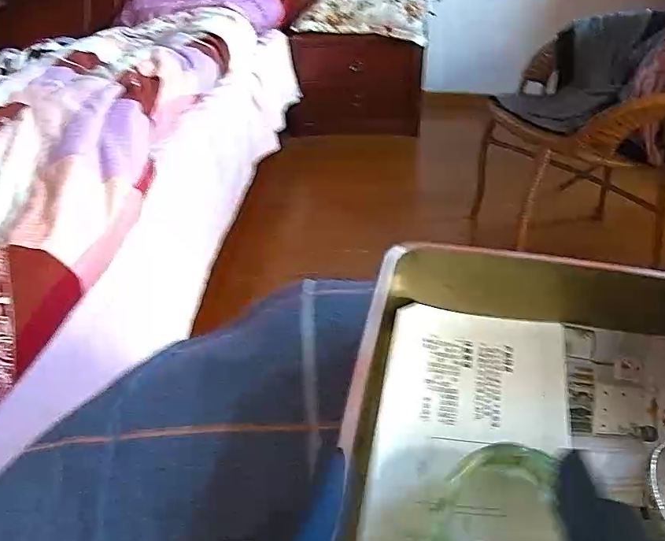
[request] Is the distance from the camera to the wicker chair at [602, 139] greater than the distance to the blue cloth at [130, 486]? Return a boolean.
[reply] True
[request] distance the blue cloth at [130, 486] and the wicker chair at [602, 139]
Answer in mm.
[reply] 974 millimeters.
[request] What's the range from the camera to the point at [151, 153], in mm?
[reply] 838 millimeters.
[request] For this photo, is the point at [281, 236] or the point at [217, 164] closer to the camera?
[reply] The point at [217, 164].
